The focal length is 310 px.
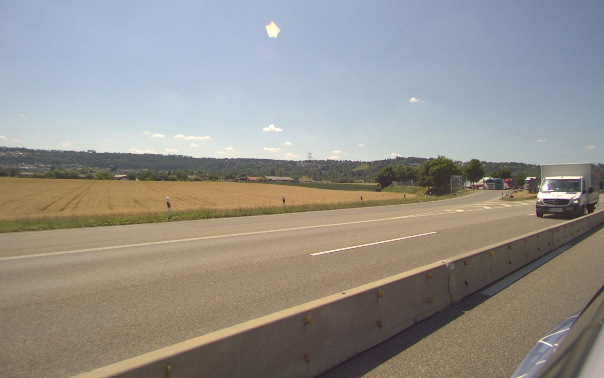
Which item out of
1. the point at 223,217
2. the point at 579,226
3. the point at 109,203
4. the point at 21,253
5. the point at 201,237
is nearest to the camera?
the point at 21,253

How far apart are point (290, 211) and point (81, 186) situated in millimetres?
66584

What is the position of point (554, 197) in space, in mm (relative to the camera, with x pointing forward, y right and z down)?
(16754, 13746, 597)

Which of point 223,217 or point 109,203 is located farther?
point 109,203

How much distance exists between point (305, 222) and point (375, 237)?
4519 millimetres

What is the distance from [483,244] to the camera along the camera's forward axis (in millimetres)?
8376

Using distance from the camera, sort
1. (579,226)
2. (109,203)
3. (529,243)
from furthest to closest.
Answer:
1. (109,203)
2. (579,226)
3. (529,243)

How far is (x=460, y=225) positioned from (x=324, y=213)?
24.7 feet

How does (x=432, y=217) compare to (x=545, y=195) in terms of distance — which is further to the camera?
(x=545, y=195)

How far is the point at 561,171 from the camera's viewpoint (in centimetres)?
1834

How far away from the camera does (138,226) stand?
468 inches

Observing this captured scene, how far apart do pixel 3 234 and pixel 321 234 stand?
992cm

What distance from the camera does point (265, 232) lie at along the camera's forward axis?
34.6ft

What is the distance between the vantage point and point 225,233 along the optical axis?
33.3ft

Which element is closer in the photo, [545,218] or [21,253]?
[21,253]

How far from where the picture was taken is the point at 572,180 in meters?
17.9

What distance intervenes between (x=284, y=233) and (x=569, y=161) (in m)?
18.2

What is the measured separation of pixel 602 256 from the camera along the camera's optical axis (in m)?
6.94

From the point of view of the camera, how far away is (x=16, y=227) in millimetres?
10776

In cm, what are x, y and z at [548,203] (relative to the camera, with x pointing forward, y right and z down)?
(1680, 1345, 91)

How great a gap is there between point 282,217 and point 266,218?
0.87m

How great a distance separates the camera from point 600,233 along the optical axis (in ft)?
34.4

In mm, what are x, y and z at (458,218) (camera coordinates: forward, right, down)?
(15540, 7986, 1572)
